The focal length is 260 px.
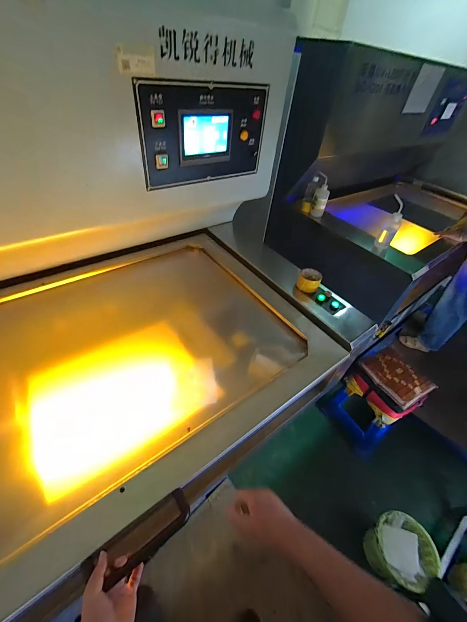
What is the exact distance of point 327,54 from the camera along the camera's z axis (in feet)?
3.499

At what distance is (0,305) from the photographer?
906mm

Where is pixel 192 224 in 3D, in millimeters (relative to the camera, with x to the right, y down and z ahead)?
(-179, -376, 1138)

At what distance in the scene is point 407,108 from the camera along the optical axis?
61.44 inches

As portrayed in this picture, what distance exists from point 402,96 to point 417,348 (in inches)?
63.07

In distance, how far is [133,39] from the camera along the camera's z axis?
0.553 m

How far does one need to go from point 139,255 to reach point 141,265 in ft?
0.139

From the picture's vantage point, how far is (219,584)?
0.979 metres

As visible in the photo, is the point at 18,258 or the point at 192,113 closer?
the point at 192,113

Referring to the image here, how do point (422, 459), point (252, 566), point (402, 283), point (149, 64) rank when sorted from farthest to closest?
point (422, 459), point (402, 283), point (252, 566), point (149, 64)

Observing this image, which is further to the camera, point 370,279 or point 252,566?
point 370,279

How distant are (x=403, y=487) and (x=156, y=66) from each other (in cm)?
204.9

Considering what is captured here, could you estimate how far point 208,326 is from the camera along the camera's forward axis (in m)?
1.232

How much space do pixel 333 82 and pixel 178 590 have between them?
6.988ft

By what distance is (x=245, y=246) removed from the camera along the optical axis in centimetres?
176.7

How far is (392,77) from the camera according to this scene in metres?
1.348

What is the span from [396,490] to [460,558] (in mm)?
369

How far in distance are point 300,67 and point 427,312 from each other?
182.0 centimetres

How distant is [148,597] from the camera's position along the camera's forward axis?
3.008 ft

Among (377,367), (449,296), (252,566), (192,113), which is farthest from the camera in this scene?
(449,296)

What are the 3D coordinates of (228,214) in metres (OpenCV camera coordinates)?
(-0.023, -0.448, 1.217)

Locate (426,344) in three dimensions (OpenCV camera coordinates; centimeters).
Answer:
(142.1, 24.5, 192.2)

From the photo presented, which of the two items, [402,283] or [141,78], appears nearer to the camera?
[141,78]
